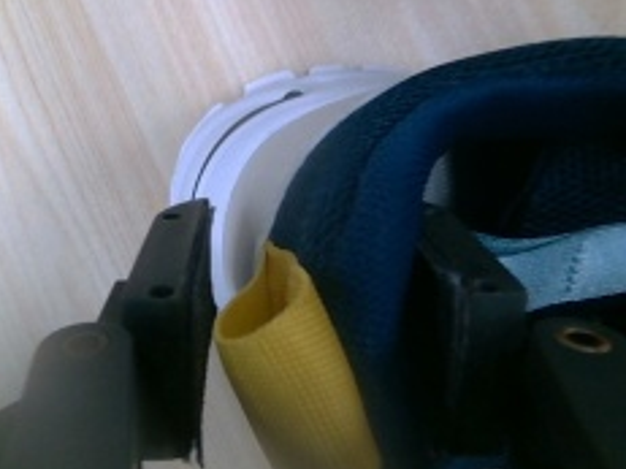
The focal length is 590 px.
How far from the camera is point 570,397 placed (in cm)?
6.4

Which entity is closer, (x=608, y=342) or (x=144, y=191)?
(x=608, y=342)

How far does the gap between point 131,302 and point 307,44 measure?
11.1 centimetres

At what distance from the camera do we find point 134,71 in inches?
6.36

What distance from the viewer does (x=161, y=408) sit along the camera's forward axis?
7.6cm

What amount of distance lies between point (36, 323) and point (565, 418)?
15.4 cm

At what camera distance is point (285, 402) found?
0.08 metres

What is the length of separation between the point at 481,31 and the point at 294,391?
12.6 cm

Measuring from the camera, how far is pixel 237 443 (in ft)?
0.60

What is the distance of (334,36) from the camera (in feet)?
0.54

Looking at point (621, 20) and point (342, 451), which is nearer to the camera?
point (342, 451)

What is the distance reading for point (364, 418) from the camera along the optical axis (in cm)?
8.3

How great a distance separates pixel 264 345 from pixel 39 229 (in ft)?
0.39

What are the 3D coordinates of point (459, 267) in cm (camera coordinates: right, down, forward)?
(1.9, 0.4, 8.2)

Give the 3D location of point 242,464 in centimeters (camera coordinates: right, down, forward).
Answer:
(-2.2, 7.1, 18.3)

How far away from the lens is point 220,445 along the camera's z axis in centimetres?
18.1

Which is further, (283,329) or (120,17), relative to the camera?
(120,17)

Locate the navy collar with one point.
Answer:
(378,182)
